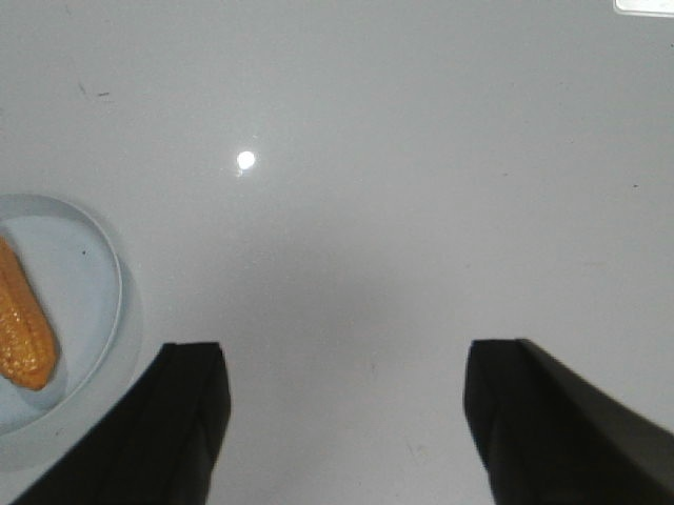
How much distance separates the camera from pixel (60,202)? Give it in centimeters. 41.2 centimeters
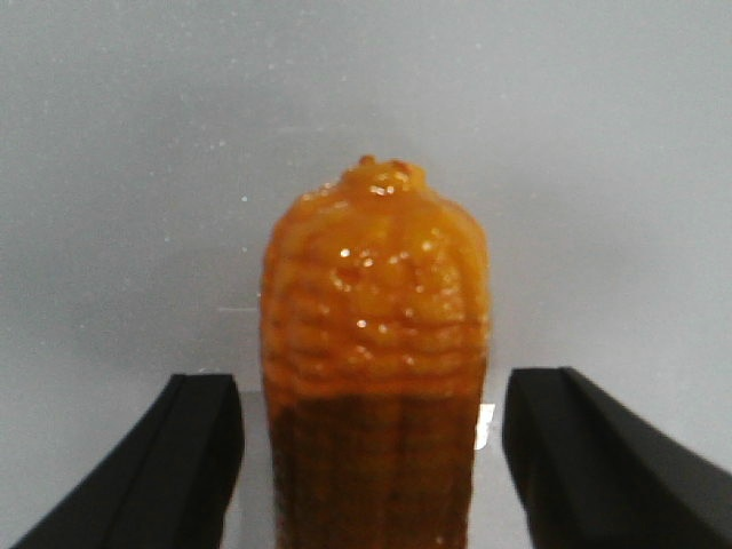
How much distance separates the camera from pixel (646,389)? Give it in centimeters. 14.4 centimeters
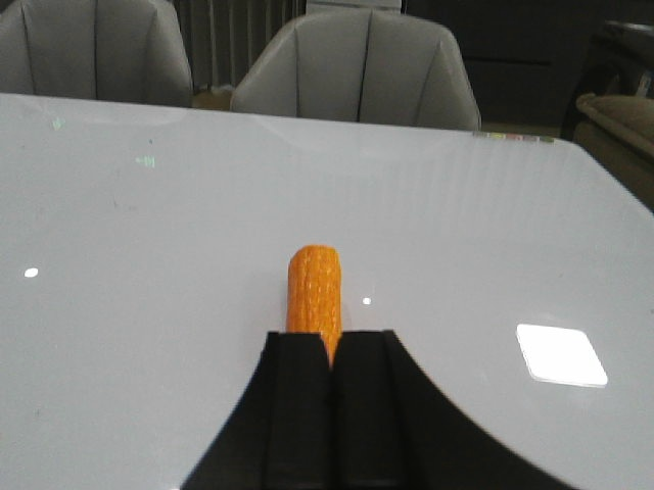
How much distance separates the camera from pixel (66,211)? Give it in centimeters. 53.9 centimeters
